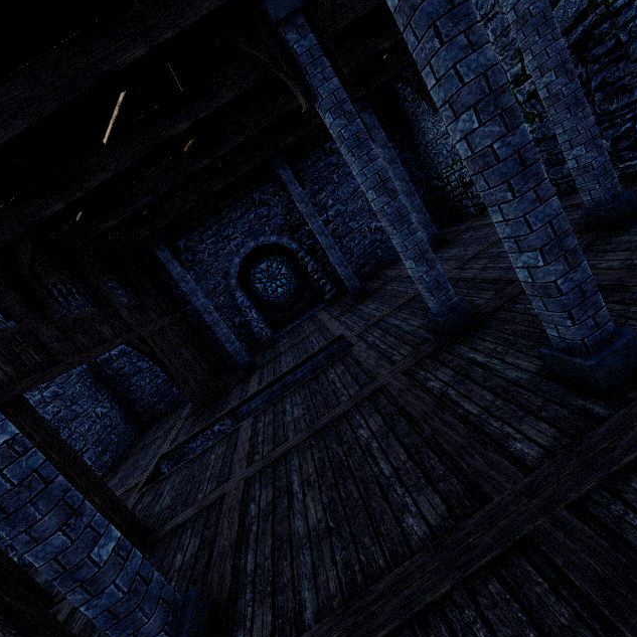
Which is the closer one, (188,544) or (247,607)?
(247,607)

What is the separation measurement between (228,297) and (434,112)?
10.0 metres

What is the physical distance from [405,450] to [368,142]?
4.18m

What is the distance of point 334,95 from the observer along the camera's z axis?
450 cm

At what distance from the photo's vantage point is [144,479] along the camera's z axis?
25.7 feet

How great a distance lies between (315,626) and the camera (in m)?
2.52

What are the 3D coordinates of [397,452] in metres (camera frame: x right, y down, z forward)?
(0.92, 1.54, 3.71)

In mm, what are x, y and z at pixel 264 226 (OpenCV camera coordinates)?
(-2218, -3752, 13168)

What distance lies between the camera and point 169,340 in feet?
34.1

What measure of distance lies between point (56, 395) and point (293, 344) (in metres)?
8.02

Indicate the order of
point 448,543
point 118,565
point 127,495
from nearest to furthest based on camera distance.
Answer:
point 448,543, point 118,565, point 127,495

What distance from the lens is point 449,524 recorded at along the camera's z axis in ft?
8.68

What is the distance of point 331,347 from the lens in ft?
29.2

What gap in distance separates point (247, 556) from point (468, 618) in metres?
2.51

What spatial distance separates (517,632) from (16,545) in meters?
3.47

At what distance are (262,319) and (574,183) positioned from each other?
1116 cm

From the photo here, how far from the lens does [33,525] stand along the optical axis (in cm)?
239

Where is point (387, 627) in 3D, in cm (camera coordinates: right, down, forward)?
(48, 215, 223)

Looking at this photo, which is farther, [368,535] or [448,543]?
[368,535]

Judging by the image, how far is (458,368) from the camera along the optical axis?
4445 millimetres

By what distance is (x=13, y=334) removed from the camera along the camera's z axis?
5.17 meters

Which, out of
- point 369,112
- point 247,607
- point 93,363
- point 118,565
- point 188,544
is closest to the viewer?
point 118,565

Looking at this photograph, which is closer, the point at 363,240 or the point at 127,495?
the point at 127,495
